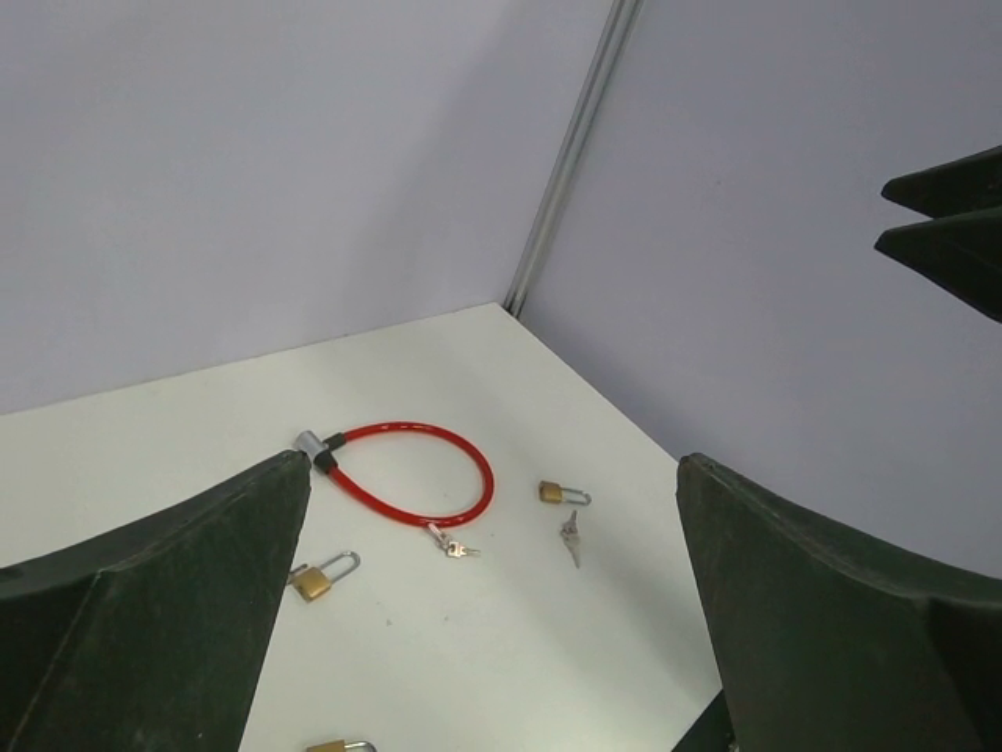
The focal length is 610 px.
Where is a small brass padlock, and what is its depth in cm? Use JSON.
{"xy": [310, 583], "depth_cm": 61.9}
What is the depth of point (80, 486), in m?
0.63
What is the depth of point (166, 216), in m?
0.64
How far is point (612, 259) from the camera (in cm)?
102.0
